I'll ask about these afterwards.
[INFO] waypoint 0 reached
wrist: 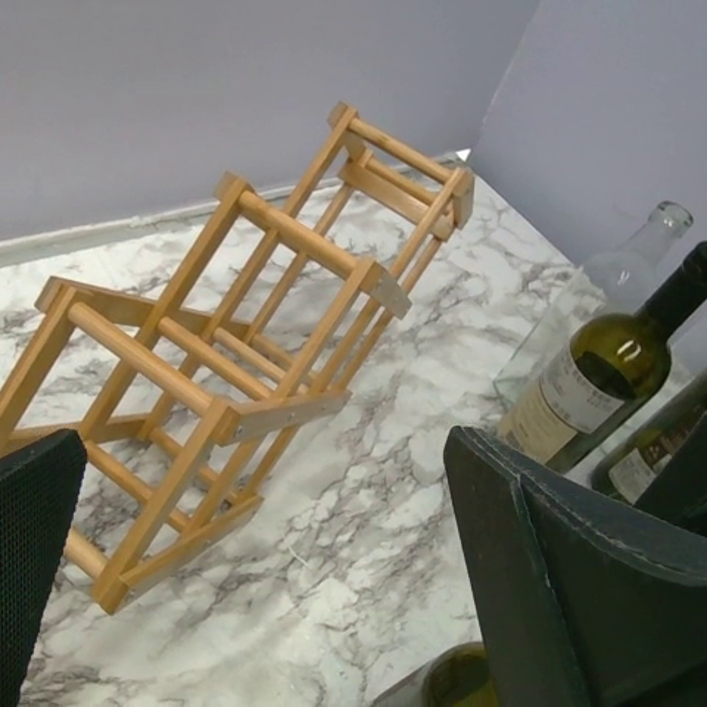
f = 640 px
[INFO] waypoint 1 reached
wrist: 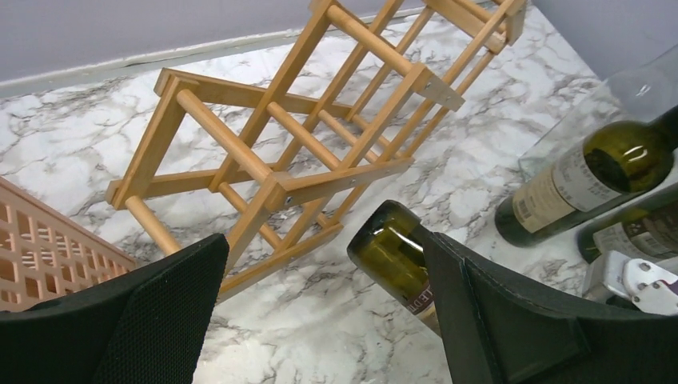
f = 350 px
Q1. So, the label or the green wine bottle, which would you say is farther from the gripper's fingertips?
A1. the green wine bottle

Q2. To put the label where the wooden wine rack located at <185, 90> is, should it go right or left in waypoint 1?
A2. left

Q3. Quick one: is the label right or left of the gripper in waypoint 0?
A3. right

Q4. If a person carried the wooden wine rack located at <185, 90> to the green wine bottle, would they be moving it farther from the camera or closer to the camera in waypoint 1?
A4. farther

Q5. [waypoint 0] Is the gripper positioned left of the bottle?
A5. yep

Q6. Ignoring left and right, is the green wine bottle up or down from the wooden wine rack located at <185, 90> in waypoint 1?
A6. down

